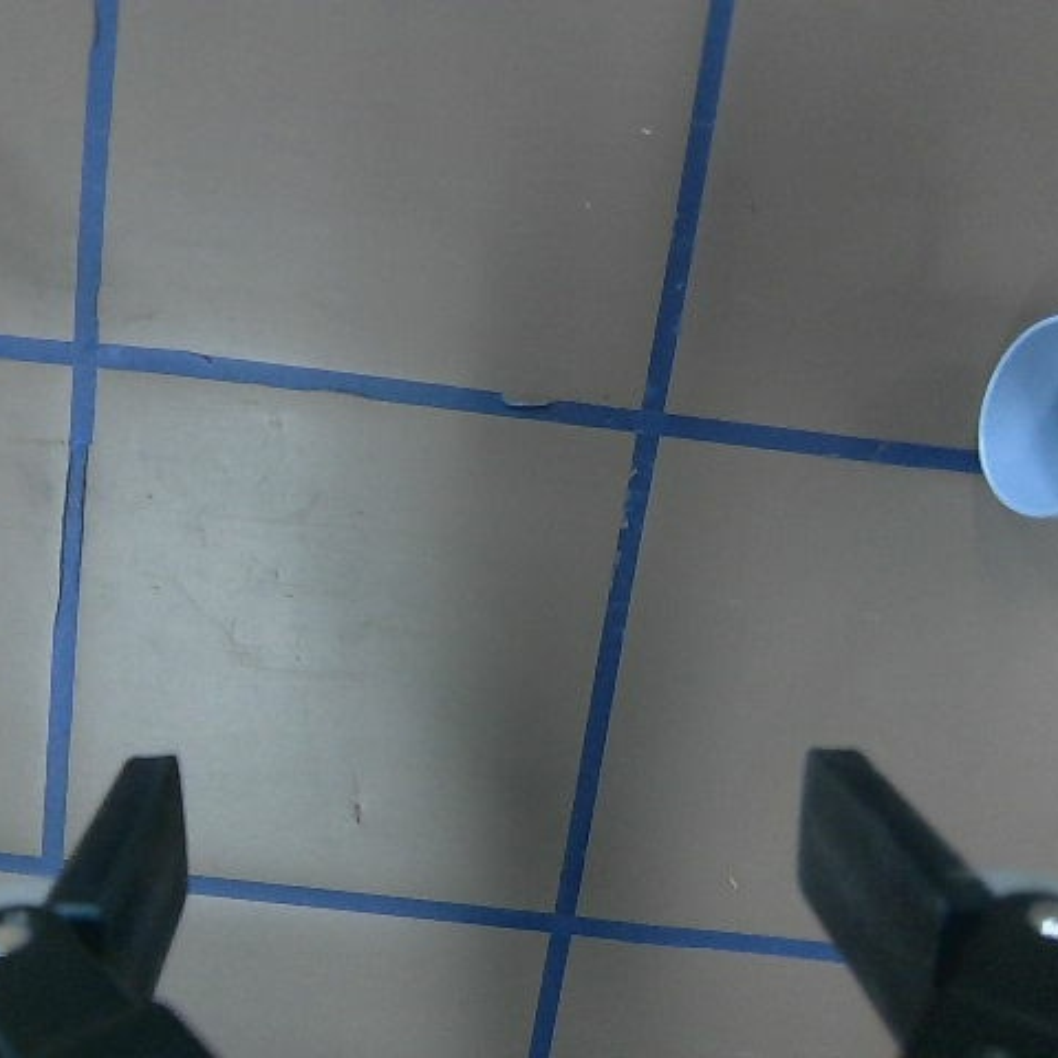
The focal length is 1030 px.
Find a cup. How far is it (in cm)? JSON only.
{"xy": [1043, 406], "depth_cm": 43.0}
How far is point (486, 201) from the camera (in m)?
0.417
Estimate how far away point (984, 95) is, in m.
0.412
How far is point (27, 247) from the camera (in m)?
0.419
